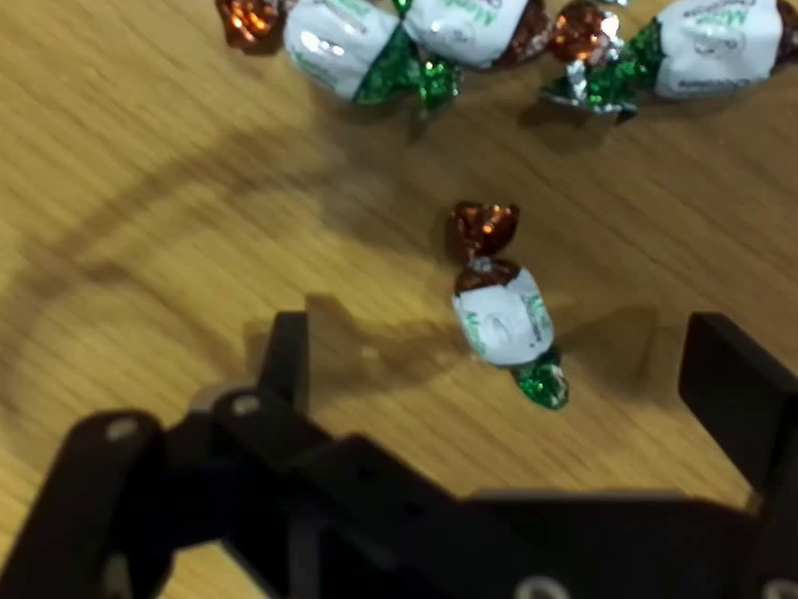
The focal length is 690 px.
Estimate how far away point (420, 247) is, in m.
0.169
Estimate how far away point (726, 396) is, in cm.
14.1
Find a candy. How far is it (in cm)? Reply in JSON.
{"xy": [498, 299], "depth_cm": 16.1}
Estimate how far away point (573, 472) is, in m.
0.188
